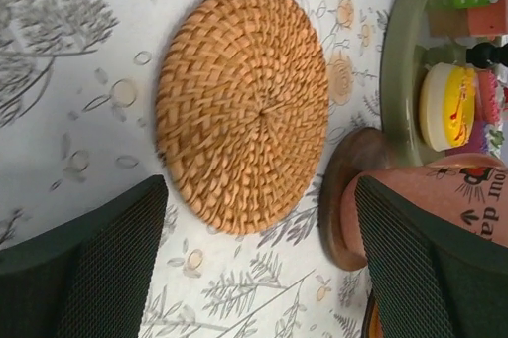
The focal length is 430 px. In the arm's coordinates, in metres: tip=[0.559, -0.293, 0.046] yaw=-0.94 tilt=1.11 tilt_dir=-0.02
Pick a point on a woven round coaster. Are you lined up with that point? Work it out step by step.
Woven round coaster: pixel (242, 99)
Spot straight below the gripper: (212, 171)
Offset right in the image ~ 0.016 m
Offset up in the image ~ 0.027 m
Image right, in the arm's axes = (cos(yaw), sin(yaw)) = (cos(-0.94), sin(-0.94)) = (0.590, -0.808)
Image up, in the arm's axes = (-sin(yaw), cos(yaw)) = (0.808, 0.590)
Move = offset right * image right + offset up * image up = 0.016 * (0.590, -0.808) + 0.027 * (0.808, 0.590) = (0.031, 0.003) m
Goal = tip + move = (0.559, -0.293) + (0.031, 0.003) = (0.590, -0.290) m
Length of the move = sqrt(0.031**2 + 0.003**2) = 0.031 m
Lined up (within 0.02 m)? 0.031 >= 0.02, so no
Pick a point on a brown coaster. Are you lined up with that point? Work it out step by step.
Brown coaster: pixel (362, 154)
Spot straight below the gripper: (212, 171)
Offset right in the image ~ 0.120 m
Offset up in the image ~ -0.006 m (measured in the arm's xy plane; from this camera angle, the point appears above the landing spot)
Image right, in the arm's axes = (cos(yaw), sin(yaw)) = (cos(-0.94), sin(-0.94)) = (0.590, -0.808)
Image up, in the arm's axes = (-sin(yaw), cos(yaw)) = (0.808, 0.590)
Move = offset right * image right + offset up * image up = 0.120 * (0.590, -0.808) + (-0.006) * (0.808, 0.590) = (0.066, -0.101) m
Goal = tip + move = (0.559, -0.293) + (0.066, -0.101) = (0.625, -0.394) m
Length of the move = sqrt(0.066**2 + (-0.101)**2) = 0.121 m
Lined up (within 0.02 m)? 0.121 >= 0.02, so no
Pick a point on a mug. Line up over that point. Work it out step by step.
Mug: pixel (473, 191)
Spot straight below the gripper: (212, 171)
Offset right in the image ~ 0.098 m
Offset up in the image ~ -0.016 m
Image right, in the arm's axes = (cos(yaw), sin(yaw)) = (cos(-0.94), sin(-0.94)) = (0.590, -0.808)
Image up, in the arm's axes = (-sin(yaw), cos(yaw)) = (0.808, 0.590)
Move = offset right * image right + offset up * image up = 0.098 * (0.590, -0.808) + (-0.016) * (0.808, 0.590) = (0.045, -0.089) m
Goal = tip + move = (0.559, -0.293) + (0.045, -0.089) = (0.604, -0.382) m
Length of the move = sqrt(0.045**2 + (-0.089)**2) = 0.100 m
Already lined up (within 0.02 m)? 0.100 >= 0.02, so no
